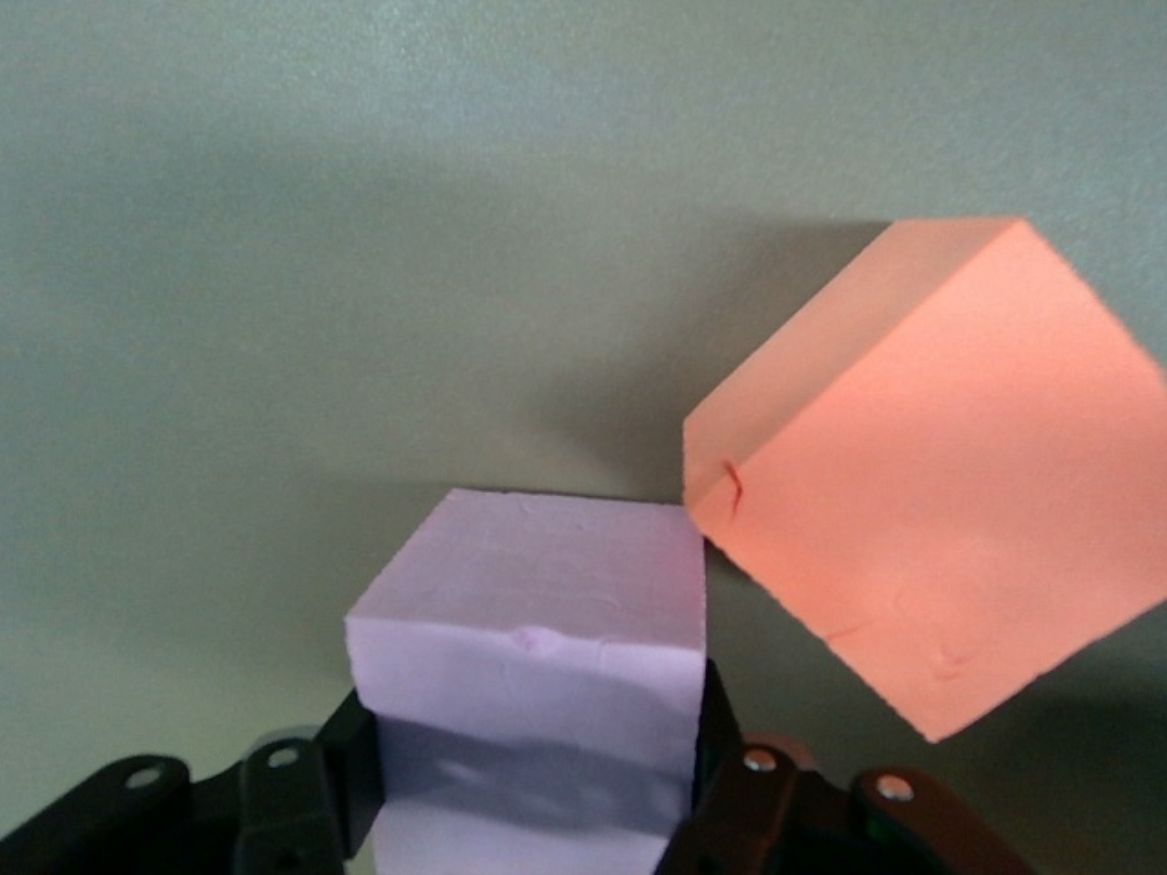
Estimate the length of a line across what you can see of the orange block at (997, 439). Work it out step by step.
Physical span ≈ 6.1 cm
Opposite edges: (803, 620), (1121, 325)
Span in pixels = √((1121 − 803)² + (620 − 325)²) = 434 px
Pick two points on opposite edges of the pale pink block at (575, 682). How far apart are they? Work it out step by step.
Physical span ≈ 6.1 cm
Opposite edges: (356, 682), (701, 682)
Span in pixels = 701 − 356 = 345 px
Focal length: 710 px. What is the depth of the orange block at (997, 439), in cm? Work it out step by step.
Distance from the camera = focal length × physical span / span in pixels = 710 × 6.1 / 434 = 10.0 cm
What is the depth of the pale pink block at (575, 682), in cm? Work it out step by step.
Distance from the camera = focal length × physical span / span in pixels = 710 × 6.1 / 345 = 12.6 cm
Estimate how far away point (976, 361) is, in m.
0.097
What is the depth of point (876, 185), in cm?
14.6
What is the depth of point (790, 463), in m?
0.106
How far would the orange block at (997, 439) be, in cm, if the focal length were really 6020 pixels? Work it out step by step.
Distance from the camera = focal length × physical span / span in pixels = 6020 × 6.1 / 434 = 84.6 cm
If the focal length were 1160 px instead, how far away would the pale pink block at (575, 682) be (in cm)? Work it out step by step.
Distance from the camera = focal length × physical span / span in pixels = 1160 × 6.1 / 345 = 20.5 cm
